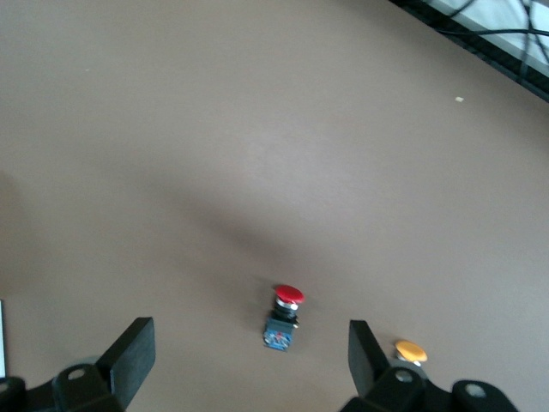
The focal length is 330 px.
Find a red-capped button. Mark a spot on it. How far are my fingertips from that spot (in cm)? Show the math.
Where the fingertips would meet: at (254, 328), depth ≈ 16.4 cm
Red-capped button: at (290, 295), depth ≈ 42.9 cm
Ahead = object depth − fingertip depth = 42.9 − 16.4 = 26.5 cm
Right of the fingertips ≈ 2.9 cm
Down from the fingertips ≈ 5.4 cm
Total distance = √(ahead² + right² + down²) = √(26.5² + 2.9² + 5.4²) = 27.2 cm
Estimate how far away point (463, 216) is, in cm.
44.9
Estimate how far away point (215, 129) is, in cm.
43.4
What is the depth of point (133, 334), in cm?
13.1
